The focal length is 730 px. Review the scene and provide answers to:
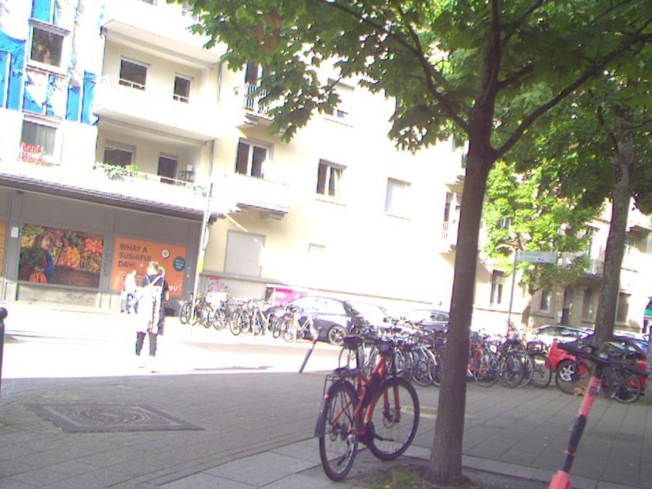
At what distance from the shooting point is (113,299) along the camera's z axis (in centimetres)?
2441

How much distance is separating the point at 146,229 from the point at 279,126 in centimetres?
1964

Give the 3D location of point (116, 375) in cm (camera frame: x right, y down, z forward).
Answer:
(-296, 177, 998)

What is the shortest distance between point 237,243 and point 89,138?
6.65 m

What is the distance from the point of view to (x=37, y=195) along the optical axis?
74.8 feet

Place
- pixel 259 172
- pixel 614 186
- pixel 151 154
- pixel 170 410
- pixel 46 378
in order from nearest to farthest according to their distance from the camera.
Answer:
pixel 170 410, pixel 46 378, pixel 614 186, pixel 151 154, pixel 259 172

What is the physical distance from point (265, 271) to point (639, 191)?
1535 cm

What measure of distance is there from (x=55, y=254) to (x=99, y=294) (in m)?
1.97

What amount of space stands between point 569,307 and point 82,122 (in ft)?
98.5

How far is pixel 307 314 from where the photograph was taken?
2321 centimetres

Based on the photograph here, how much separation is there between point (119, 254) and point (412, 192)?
14.6 metres

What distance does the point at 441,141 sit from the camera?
5.47 meters

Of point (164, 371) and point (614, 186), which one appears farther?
point (614, 186)

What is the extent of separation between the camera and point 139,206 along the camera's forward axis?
23.2 meters

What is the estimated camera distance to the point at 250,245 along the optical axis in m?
28.1

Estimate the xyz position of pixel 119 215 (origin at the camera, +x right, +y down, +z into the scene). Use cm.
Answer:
(-703, -91, 2454)

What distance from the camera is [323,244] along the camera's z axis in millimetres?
30459

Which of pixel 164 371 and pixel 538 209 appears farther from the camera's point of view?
pixel 538 209

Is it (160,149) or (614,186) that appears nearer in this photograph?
(614,186)

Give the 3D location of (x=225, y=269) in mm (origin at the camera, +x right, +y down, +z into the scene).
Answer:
(-3846, 930, 27373)

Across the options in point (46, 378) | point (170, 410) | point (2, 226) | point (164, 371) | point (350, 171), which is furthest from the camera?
point (350, 171)

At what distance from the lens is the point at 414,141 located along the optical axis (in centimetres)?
561

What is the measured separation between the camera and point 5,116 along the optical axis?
22303 mm
